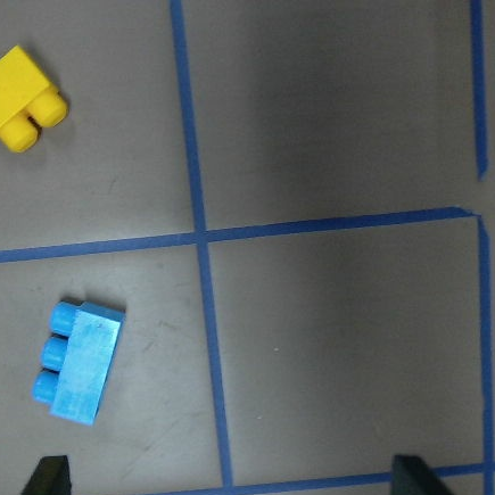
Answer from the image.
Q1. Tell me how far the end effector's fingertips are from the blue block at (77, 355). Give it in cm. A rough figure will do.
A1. 29

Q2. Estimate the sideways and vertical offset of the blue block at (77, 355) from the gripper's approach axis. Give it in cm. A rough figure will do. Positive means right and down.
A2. -11, 4

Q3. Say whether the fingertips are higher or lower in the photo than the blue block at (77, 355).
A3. lower

